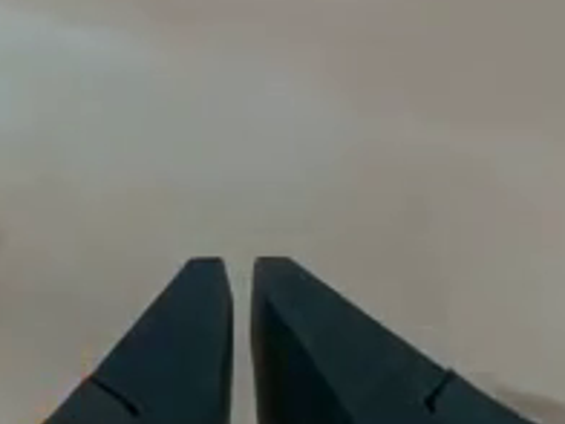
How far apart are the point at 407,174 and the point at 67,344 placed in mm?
75

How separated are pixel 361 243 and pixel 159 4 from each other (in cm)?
6.3

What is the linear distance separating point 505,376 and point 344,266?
35 millimetres

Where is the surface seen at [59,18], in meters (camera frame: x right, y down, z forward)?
(-0.047, -0.041, 0.192)

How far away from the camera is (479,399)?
7.6cm

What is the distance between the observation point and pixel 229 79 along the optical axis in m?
0.19

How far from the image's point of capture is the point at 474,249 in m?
0.18

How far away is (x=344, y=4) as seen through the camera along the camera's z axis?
0.607 feet

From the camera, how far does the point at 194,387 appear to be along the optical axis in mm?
74

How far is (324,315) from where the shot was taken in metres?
0.09

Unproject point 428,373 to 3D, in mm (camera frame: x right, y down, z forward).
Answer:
(12, 13, 80)

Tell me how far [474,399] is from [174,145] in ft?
0.40

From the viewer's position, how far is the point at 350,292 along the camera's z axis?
0.18 m

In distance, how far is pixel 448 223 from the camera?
0.18 metres

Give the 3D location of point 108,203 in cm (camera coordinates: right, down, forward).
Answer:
(-3.6, -0.2, 18.9)

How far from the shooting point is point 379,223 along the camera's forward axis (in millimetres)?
183

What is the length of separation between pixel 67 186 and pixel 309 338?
116 millimetres
